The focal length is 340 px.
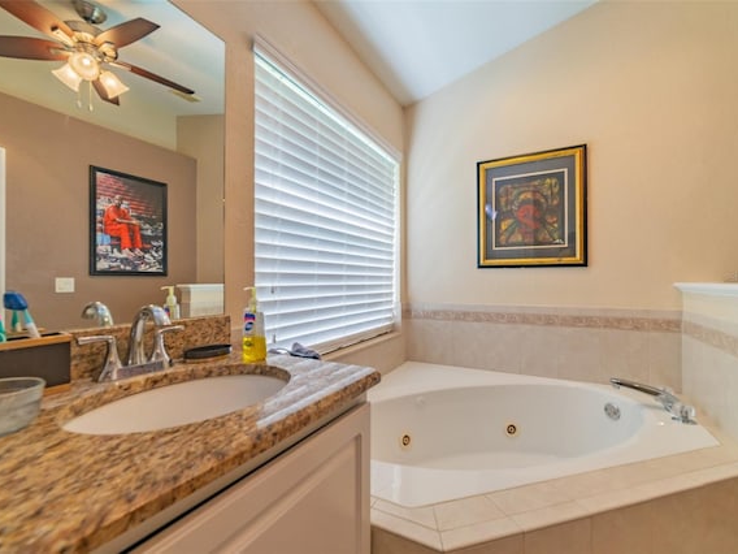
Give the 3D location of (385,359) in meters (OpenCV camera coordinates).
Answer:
(0.10, 0.55, 2.29)

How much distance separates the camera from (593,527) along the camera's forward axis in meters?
1.00

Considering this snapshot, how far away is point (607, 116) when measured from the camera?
6.69 feet

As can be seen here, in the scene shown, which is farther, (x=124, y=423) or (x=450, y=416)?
(x=450, y=416)

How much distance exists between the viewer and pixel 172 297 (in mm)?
1018

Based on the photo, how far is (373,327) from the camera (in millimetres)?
2263

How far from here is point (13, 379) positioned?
62 cm

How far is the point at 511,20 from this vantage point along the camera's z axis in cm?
199

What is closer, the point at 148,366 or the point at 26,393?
the point at 26,393

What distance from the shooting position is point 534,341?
2.21 metres

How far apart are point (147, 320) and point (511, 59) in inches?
100

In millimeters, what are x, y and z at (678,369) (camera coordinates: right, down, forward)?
(1689, 507, 1919)

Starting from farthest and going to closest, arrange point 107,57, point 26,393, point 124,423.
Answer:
point 107,57, point 124,423, point 26,393

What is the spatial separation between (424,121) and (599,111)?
1090 mm

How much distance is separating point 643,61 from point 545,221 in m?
0.98

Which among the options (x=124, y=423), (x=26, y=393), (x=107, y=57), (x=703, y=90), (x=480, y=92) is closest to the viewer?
(x=26, y=393)

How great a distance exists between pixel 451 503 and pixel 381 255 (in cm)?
158

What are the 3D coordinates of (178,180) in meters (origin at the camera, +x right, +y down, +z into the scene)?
(-0.59, -0.30, 1.04)

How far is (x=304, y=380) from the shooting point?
0.84 m

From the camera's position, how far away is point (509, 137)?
227 cm

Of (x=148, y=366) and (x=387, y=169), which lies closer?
(x=148, y=366)

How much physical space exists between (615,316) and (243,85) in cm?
226

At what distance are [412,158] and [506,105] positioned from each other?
70cm
